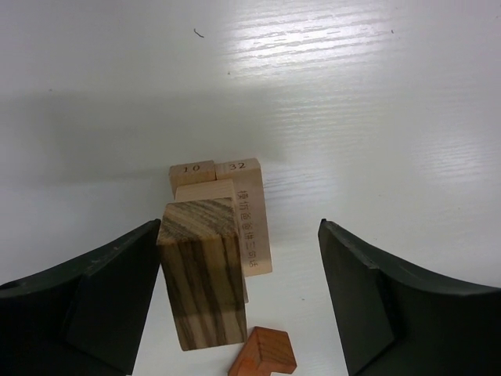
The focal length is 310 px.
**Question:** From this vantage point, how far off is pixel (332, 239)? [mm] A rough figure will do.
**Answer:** 119 mm

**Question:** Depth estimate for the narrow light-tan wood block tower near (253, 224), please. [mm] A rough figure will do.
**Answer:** 182 mm

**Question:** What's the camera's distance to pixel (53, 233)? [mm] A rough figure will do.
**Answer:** 182 mm

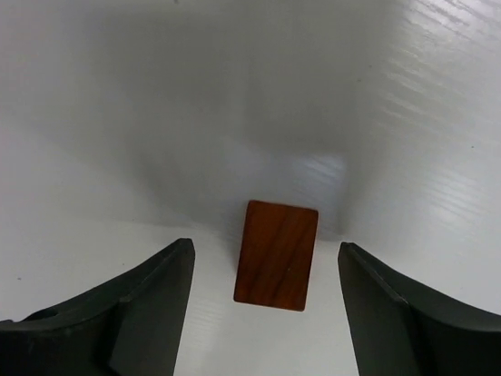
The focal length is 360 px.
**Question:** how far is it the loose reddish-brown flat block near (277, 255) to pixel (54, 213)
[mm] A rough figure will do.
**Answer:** 105 mm

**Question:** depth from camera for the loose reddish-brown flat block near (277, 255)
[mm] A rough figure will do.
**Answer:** 144 mm

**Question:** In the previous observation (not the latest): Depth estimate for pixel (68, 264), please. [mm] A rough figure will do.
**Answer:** 92 mm

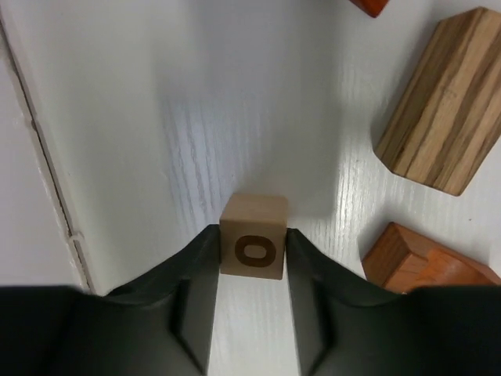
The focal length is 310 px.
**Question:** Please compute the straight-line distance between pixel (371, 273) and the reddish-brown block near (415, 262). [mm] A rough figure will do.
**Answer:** 26 mm

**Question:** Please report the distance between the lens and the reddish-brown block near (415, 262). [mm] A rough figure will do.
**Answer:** 131 mm

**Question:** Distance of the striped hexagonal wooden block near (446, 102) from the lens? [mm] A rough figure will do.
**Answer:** 107 mm

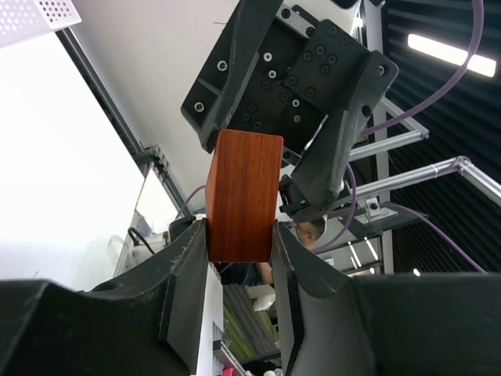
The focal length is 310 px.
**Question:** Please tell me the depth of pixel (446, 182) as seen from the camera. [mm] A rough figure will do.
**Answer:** 3306 mm

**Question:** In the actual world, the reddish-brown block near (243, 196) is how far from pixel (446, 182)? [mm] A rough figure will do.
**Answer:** 3801 mm

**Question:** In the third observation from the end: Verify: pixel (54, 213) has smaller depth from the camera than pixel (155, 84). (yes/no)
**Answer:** No

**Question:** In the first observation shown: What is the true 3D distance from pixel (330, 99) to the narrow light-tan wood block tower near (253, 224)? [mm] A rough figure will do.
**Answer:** 82 mm

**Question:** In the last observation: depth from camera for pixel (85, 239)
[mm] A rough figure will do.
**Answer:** 538 mm

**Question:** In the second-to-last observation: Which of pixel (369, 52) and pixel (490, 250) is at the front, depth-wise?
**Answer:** Pixel (369, 52)

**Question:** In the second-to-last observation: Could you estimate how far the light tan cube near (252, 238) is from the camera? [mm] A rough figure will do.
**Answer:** 137 mm

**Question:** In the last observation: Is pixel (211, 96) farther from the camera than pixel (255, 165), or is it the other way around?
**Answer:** Pixel (211, 96)

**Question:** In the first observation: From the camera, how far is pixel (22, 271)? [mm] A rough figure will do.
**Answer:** 190 mm

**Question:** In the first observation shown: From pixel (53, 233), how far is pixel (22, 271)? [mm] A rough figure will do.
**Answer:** 36 mm

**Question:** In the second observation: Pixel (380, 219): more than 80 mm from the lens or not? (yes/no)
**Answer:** Yes

